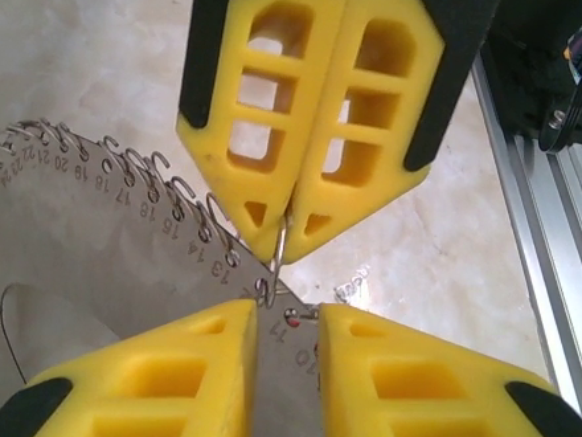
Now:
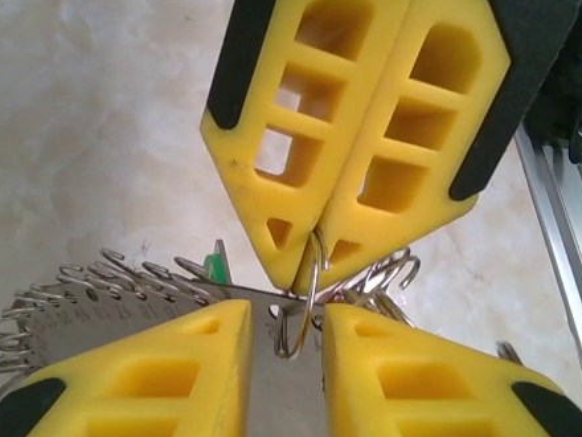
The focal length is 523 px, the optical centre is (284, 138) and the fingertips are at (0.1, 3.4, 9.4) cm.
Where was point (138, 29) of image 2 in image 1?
[125, 9]
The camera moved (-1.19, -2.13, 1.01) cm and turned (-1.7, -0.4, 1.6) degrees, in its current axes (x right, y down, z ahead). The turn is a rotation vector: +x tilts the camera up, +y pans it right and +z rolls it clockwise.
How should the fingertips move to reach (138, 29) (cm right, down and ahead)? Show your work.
In image 1: (125, 9)
Lens distortion: small
Without the rotation = (125, 9) rotated by (1.7, 0.4, -1.6) degrees = (124, -3)
Disparity in y = -3 - 29 = -32 px
Pixels from centre = -3 - 138 = -141 px
Depth = (focal length * move down - pixels from centre * move ahead) / disparity = (523 * (-2.13) - (-141) * 1.01) / (-32) = (-1113.99 - (-142.41)) / (-32) = -971.58 / (-32) = 30.4 cm
Right of the camera = (x - centre x) * depth / focal length = (138 - 284) * 30.4 / 523 = -8.5 cm
Down from the camera = (y - centre y) * depth / focal length = (29 - 138) * 30.4 / 523 = -6.3 cm
From the fingertips = (right, down, depth) - fingertips = (-8.5, -6.3, 30.4) - (0.1, 3.4, 9.4) = (-8.6, -9.7, 21.0) cm
Would closing now pinch that exact spot? no
